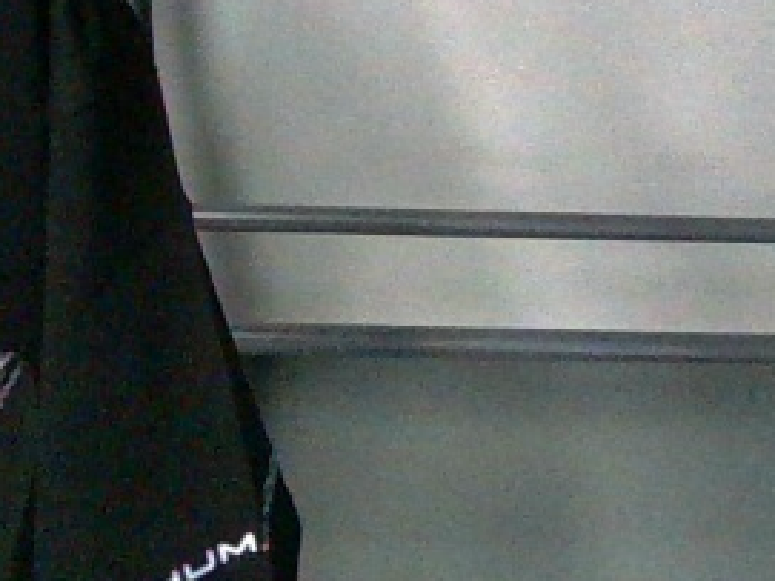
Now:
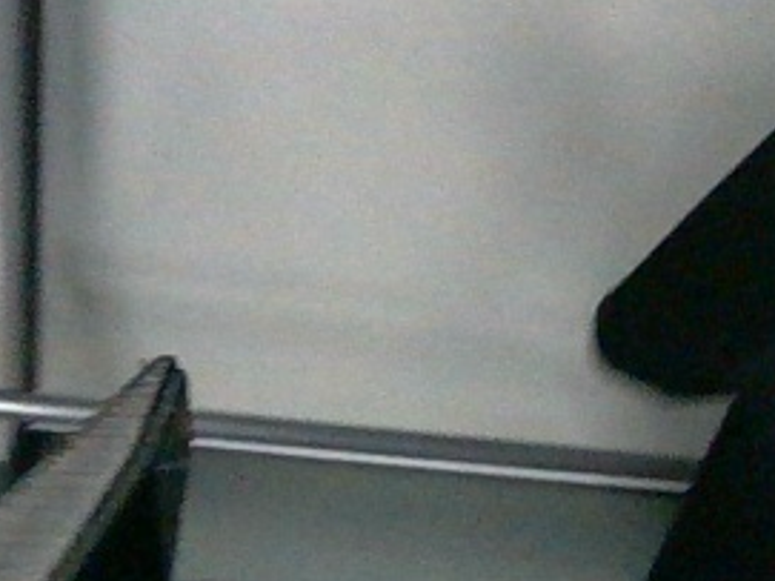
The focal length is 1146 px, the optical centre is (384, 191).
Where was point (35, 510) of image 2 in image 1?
on the gripper
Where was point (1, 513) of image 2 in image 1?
on the gripper
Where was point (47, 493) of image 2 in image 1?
on the gripper
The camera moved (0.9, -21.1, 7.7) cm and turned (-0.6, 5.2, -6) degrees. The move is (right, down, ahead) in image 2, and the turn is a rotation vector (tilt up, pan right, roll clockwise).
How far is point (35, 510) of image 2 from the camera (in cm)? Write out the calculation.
Match in image 1: it moves with the camera, so can't triangulate
Depth by eye: about 7.7 cm
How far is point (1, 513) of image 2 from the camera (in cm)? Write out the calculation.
Match in image 1: it moves with the camera, so can't triangulate
Depth by eye: about 7.5 cm
